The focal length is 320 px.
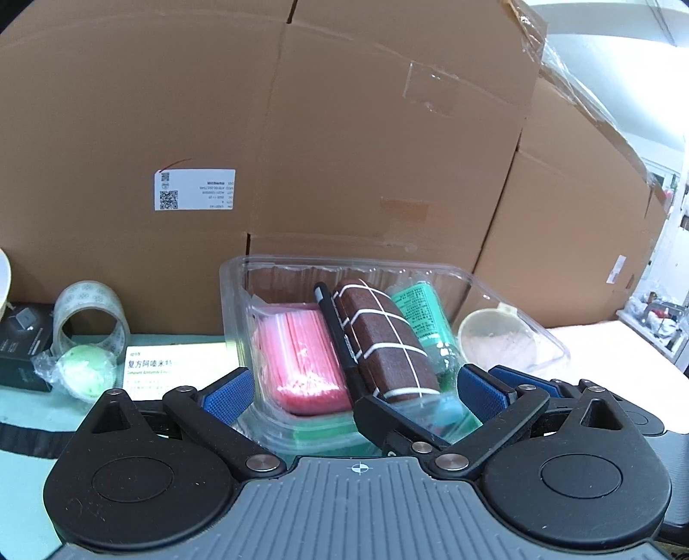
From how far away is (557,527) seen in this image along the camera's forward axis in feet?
0.12

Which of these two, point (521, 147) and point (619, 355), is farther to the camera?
point (619, 355)

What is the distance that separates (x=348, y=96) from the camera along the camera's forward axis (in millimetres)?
276

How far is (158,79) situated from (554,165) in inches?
21.79

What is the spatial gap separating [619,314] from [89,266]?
1425 mm

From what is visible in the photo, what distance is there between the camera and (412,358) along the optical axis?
247mm

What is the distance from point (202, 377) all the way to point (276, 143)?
228mm

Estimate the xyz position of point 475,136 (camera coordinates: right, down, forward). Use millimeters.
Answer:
(151, -197, 351)

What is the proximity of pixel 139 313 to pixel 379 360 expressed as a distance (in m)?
0.28

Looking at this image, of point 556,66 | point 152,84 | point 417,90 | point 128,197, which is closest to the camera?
point 152,84

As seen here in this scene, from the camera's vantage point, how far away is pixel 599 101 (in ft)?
1.28

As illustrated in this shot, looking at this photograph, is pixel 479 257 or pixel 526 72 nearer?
pixel 526 72

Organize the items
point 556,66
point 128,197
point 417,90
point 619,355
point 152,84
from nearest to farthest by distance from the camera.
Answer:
point 152,84 < point 128,197 < point 417,90 < point 556,66 < point 619,355

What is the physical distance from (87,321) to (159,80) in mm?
284

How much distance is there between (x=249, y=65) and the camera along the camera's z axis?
22.5cm

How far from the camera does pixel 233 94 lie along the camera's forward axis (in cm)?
23.7

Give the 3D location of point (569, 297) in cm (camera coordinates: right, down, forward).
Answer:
(51.8, 1.1, 65.7)

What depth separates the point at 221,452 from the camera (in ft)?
0.21

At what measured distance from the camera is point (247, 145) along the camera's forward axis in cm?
27.0

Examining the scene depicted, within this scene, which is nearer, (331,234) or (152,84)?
(152,84)

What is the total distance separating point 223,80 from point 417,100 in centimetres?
20.1

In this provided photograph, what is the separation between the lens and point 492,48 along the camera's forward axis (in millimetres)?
285

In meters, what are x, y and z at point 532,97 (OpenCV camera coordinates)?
(0.250, -0.278, 0.343)
